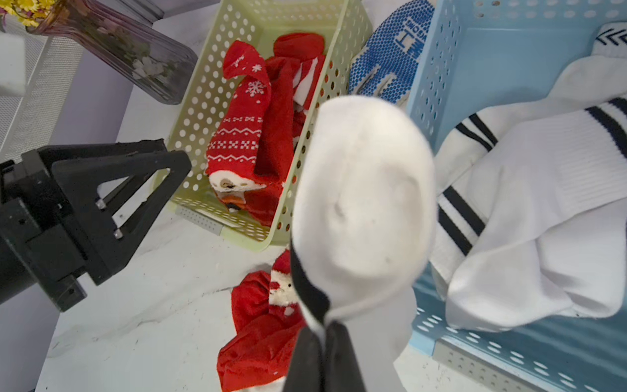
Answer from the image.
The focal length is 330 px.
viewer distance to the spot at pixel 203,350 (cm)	43.8
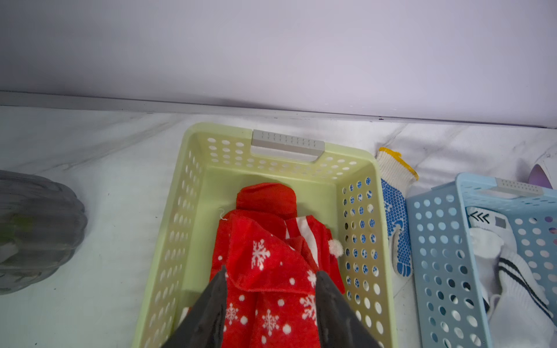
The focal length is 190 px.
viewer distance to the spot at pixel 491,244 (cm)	29.0
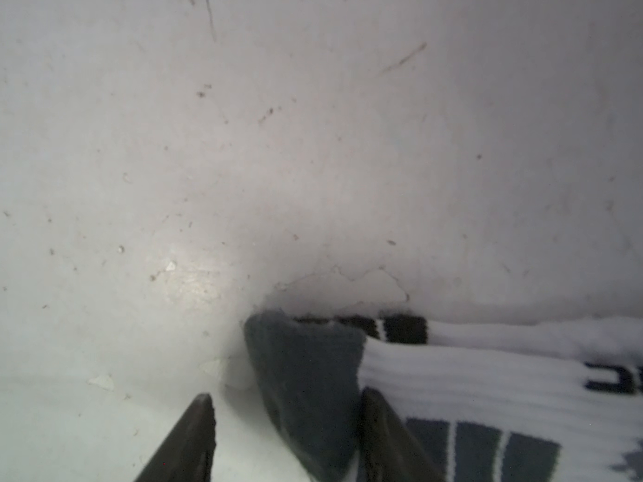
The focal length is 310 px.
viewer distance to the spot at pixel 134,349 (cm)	10.0
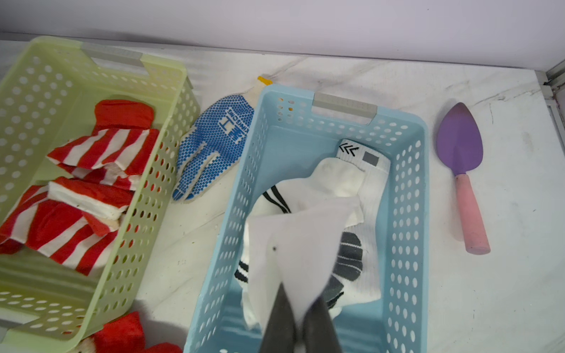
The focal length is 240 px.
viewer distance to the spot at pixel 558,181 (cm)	34.4
